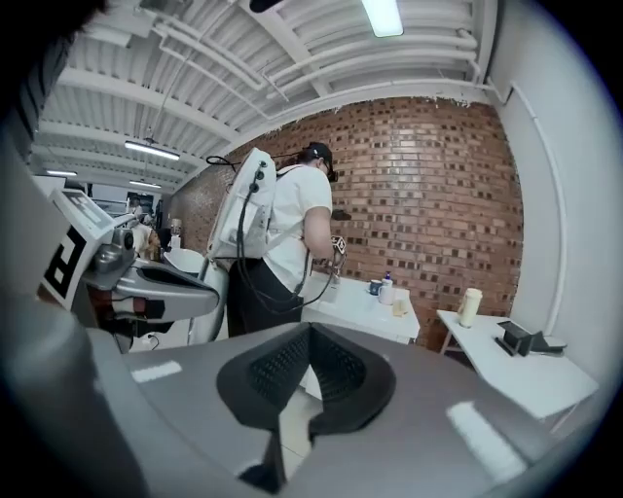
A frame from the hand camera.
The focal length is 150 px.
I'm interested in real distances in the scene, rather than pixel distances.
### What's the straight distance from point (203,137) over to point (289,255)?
approx. 342.5 centimeters

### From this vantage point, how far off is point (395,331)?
approx. 48.3 centimeters

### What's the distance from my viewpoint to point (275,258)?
approx. 50.8 centimeters

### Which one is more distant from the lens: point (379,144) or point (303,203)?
point (379,144)

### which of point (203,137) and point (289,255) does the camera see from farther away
point (203,137)

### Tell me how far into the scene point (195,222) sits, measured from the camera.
approx. 254.6 centimeters

